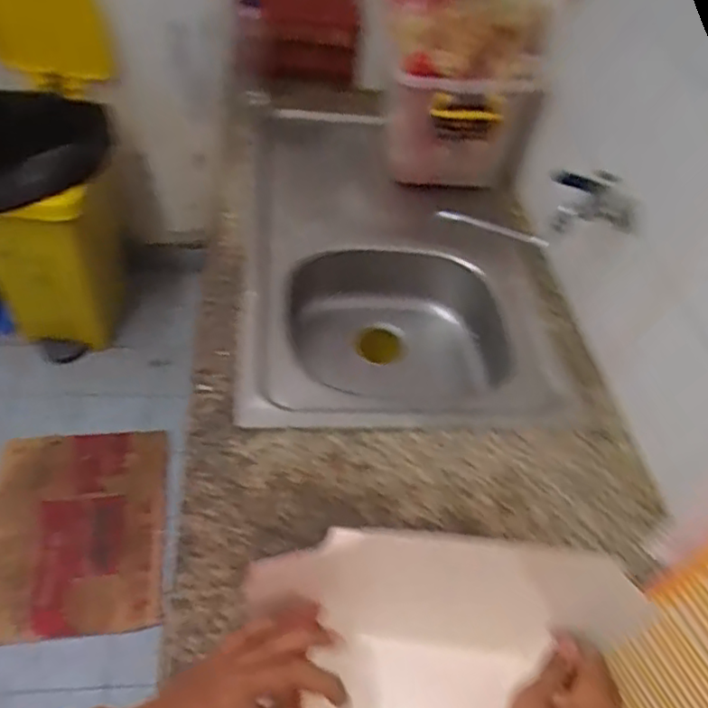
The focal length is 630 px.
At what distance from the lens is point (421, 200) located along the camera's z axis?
4.343 ft

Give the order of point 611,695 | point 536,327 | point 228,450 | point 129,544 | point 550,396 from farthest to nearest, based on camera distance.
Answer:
point 129,544 → point 536,327 → point 550,396 → point 228,450 → point 611,695

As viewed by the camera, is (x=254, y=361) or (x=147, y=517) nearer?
(x=254, y=361)

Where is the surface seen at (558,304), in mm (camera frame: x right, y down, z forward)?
(373, -90, 1146)

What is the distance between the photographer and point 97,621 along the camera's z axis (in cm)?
149.8

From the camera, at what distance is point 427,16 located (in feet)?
4.413

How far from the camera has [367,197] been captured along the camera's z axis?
139.0 centimetres

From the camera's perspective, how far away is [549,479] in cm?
84.4

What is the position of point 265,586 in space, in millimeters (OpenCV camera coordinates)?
(-61, 160, 433)

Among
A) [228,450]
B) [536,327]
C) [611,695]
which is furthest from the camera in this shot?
[536,327]

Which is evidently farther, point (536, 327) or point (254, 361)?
point (536, 327)

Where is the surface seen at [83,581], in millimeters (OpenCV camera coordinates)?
(-660, 554, 1534)

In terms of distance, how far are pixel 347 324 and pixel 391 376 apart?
0.131 m

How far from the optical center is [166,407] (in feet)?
6.594

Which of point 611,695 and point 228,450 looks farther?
point 228,450

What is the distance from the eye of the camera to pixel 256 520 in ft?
2.456

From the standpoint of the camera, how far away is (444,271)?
46.86 inches

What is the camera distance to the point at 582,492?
0.830 meters

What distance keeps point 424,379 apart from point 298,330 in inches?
9.98

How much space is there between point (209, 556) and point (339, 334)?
55.5 cm

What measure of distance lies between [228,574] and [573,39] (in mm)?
1085

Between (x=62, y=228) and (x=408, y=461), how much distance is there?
1.342m

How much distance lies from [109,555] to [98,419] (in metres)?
0.538
